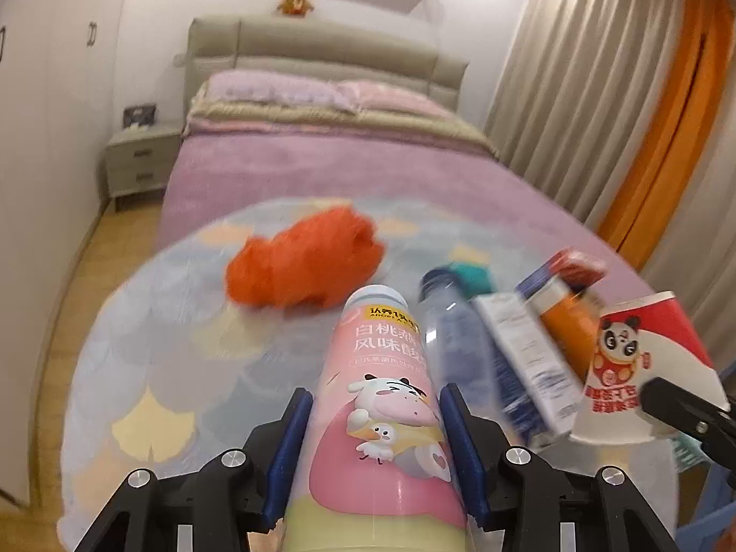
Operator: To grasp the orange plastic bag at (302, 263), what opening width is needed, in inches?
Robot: Best guess: 2.6 in.
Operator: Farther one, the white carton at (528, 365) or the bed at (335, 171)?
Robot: My answer is the bed.
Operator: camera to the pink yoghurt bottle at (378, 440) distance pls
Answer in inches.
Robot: Looks like 3.2 in.
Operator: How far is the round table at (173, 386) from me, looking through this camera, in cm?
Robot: I'd estimate 18.1 cm.
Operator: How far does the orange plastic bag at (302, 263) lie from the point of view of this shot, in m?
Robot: Estimated at 0.227 m.
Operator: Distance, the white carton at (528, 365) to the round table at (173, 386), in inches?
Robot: Around 9.8 in.
